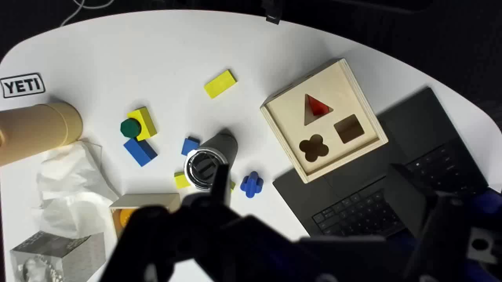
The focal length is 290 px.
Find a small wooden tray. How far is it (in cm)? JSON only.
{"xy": [337, 135], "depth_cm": 45.0}
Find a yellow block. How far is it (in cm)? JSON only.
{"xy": [140, 114], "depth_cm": 57.7}
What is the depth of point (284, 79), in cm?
54.8
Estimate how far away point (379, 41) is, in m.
1.216
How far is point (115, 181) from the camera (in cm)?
65.2
